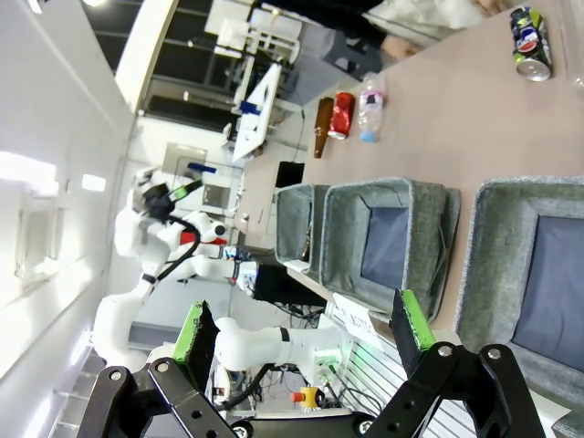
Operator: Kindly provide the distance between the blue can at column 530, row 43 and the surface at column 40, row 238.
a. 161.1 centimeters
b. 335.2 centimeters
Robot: b. 335.2 centimeters
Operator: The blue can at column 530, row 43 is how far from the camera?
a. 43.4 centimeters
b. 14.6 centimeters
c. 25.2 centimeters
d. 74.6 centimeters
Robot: c. 25.2 centimeters
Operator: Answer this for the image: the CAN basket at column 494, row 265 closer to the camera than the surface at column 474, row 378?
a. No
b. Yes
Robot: a. No
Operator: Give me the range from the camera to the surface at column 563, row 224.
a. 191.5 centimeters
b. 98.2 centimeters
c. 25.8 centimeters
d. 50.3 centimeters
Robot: c. 25.8 centimeters
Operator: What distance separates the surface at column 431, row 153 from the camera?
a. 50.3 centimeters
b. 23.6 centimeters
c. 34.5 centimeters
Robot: a. 50.3 centimeters
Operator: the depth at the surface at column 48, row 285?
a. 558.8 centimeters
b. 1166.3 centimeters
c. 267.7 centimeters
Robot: c. 267.7 centimeters
